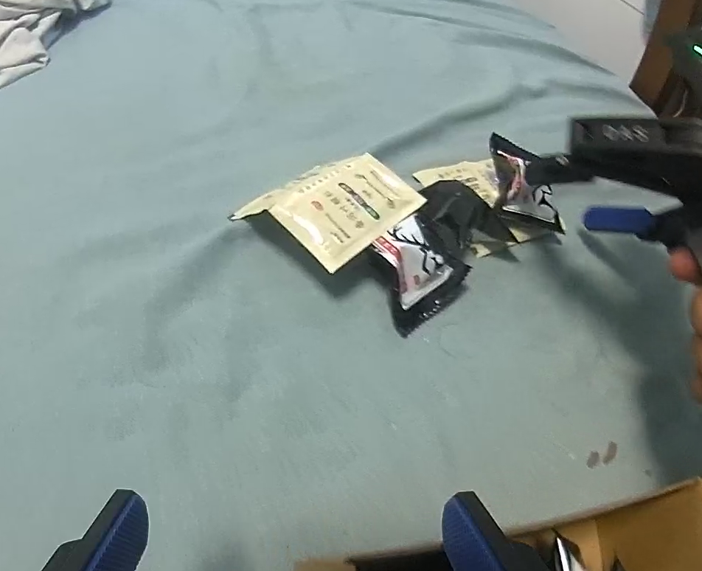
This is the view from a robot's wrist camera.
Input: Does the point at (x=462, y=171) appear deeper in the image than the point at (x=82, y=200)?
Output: yes
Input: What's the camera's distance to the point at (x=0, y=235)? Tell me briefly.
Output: Depth: 23.1 cm.
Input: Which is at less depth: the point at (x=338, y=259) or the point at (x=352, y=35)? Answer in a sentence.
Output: The point at (x=338, y=259) sits closer.
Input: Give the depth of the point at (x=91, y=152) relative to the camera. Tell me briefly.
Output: Roughly 28.4 cm.
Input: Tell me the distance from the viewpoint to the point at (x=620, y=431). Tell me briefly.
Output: Depth: 22.3 cm.
